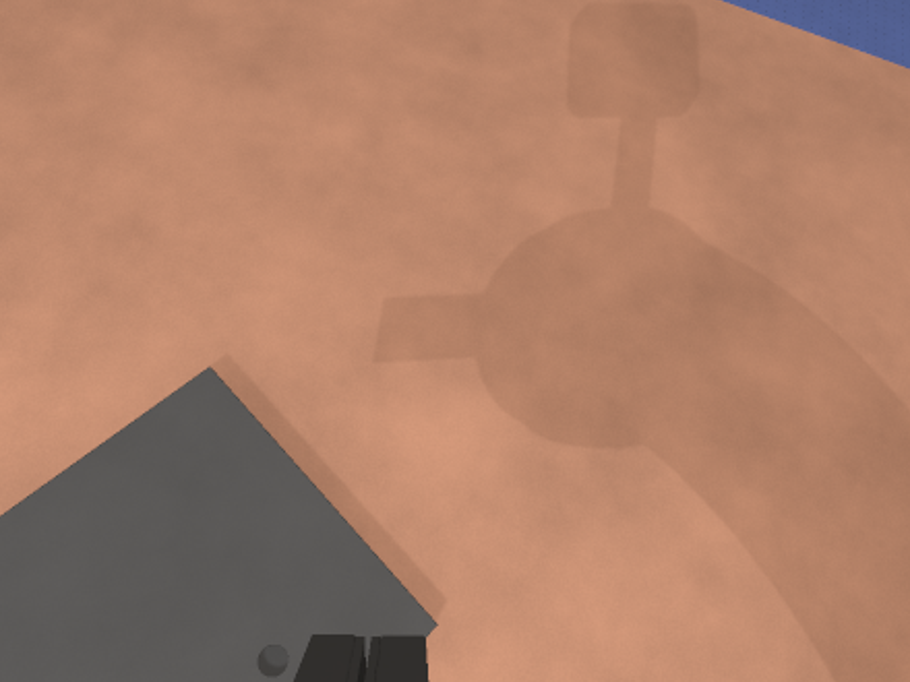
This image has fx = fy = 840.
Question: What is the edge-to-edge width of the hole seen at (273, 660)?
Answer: about 1 cm

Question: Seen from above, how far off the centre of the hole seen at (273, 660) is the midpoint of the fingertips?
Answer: about 2 cm

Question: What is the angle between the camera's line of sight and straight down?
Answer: about 27°

